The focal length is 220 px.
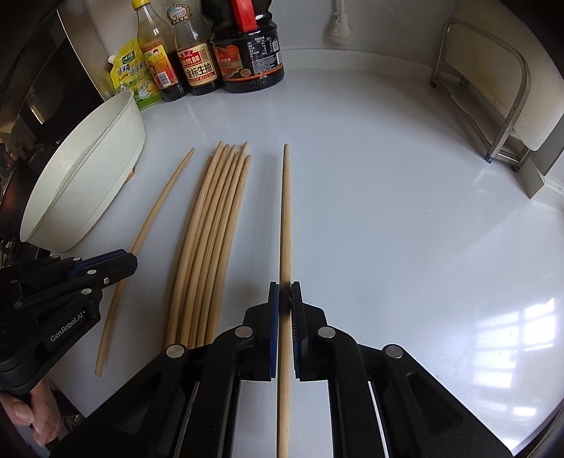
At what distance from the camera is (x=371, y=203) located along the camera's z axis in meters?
0.168

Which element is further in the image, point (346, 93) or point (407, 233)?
point (346, 93)

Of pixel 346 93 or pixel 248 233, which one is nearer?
pixel 248 233

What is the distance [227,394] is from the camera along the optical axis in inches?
1.85

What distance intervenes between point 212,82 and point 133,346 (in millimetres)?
388

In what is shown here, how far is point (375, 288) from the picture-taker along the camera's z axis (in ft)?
0.459

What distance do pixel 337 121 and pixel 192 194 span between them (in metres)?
0.179

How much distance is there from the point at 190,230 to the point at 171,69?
326 mm

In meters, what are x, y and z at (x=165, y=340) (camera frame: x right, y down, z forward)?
(-0.089, 0.077, 0.134)

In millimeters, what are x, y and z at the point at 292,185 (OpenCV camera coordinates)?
(8, -47, 185)

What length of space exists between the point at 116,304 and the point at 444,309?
0.279 m

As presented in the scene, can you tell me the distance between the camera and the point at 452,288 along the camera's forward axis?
0.129 meters

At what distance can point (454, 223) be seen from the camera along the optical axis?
15.1 centimetres

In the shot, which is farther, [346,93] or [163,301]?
[346,93]

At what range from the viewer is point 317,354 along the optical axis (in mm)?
70

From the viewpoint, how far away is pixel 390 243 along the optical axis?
0.152 metres

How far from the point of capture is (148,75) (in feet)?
0.926
